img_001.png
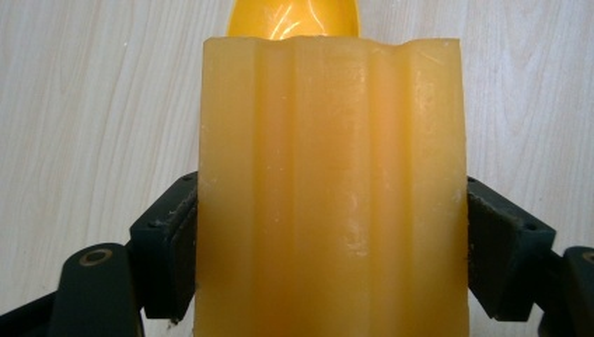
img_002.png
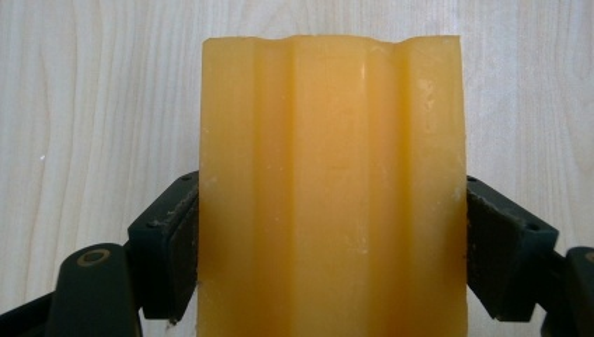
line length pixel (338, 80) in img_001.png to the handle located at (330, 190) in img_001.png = 2.6 cm
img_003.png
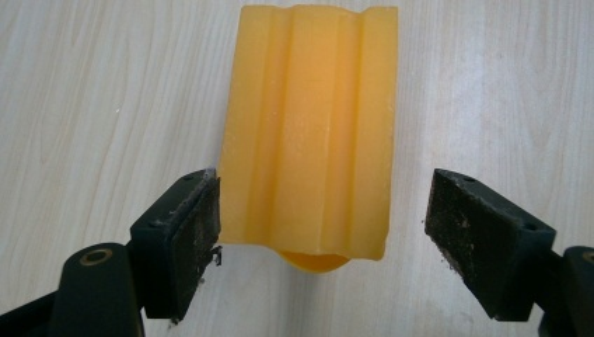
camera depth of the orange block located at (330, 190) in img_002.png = 7.1 cm
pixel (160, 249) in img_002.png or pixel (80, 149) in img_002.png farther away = pixel (80, 149) in img_002.png
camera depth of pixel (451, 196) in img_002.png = 7.4 cm
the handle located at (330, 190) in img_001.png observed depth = 7.2 cm
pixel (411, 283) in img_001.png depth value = 7.3 cm
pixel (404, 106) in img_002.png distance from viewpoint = 7.5 cm
